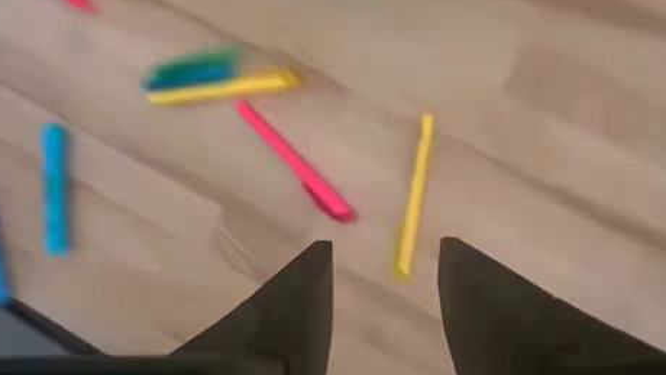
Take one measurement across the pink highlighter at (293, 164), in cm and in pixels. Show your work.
Actual size ≈ 13.4 cm
Opposite edges: (236, 107), (349, 220)
Size in pixels = √((349 − 236)² + (220 − 107)²) = 160 px
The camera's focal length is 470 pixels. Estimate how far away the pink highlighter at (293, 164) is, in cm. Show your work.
Depth = focal length × actual size / size in pixels = 470 × 13.4 / 160 = 39.4 cm
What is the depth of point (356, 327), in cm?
39.8
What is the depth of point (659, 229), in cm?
33.7
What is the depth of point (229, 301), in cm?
42.2
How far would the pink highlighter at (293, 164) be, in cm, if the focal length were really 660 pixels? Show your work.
Depth = focal length × actual size / size in pixels = 660 × 13.4 / 160 = 55.3 cm
